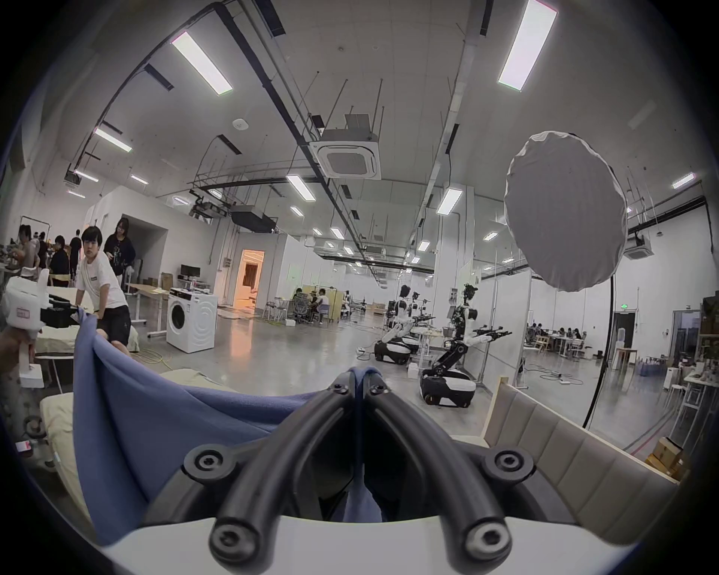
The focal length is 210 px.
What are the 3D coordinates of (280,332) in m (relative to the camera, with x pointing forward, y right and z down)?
(5.260, -2.062, 1.157)

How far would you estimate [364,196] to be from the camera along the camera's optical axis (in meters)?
7.815

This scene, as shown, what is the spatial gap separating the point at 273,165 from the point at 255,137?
1.310 metres

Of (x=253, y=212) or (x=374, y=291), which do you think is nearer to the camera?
(x=253, y=212)

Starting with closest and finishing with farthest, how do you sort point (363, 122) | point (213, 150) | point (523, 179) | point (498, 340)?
point (523, 179), point (498, 340), point (363, 122), point (213, 150)

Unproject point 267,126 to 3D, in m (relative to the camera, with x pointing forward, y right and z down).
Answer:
(4.298, -2.468, -4.331)

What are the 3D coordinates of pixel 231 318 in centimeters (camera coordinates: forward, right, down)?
(541.4, -368.1, 88.7)

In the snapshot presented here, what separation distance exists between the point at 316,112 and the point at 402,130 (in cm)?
212.3

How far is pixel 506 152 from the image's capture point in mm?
3836

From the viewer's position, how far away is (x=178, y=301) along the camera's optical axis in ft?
7.501

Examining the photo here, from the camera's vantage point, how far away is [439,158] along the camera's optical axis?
3757 millimetres

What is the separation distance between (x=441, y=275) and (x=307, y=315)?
465.9 centimetres

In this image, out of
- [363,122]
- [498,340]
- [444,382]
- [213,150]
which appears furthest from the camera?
[213,150]

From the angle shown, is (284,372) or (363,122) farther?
(363,122)

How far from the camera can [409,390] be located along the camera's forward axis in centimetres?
275.6

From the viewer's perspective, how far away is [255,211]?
20.467 feet

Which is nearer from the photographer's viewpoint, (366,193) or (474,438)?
(474,438)

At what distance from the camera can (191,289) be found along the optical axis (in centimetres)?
250.3

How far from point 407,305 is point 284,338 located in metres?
2.896

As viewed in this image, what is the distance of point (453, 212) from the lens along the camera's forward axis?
6103 mm

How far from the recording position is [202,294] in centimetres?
248.0

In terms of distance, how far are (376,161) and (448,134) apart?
1516 mm

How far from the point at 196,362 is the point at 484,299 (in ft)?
15.140
